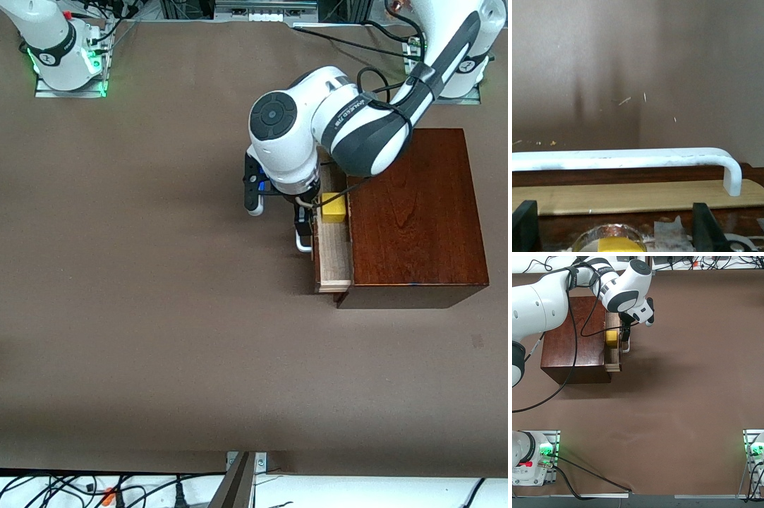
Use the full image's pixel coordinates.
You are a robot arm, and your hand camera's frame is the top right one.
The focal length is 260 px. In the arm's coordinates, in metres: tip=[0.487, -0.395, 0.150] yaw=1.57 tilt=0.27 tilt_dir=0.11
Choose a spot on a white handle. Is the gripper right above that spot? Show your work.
White handle: at (608, 165)
Where the gripper would land: (617, 116)
Error right in the picture: about -0.004 m
Error up in the picture: about 0.021 m (measured parallel to the ground, though from here the point appears below the landing spot)
Picture right, in the arm's axes = (cos(yaw), sin(yaw)) = (cos(1.57), sin(1.57)) = (0.001, 1.000)
Picture up, in the arm's axes = (-sin(yaw), cos(yaw)) = (-1.000, 0.001)
Move = error right * picture right + error up * picture up = -0.004 * (0.001, 1.000) + 0.021 * (-1.000, 0.001) = (-0.021, -0.004) m
New position = tip + move = (0.487, -0.395) + (-0.021, -0.004) = (0.466, -0.399) m
Length of the move = sqrt((-0.021)^2 + (-0.004)^2) = 0.021 m
Lined up (within 0.02 m)? 0.021 >= 0.02, so no
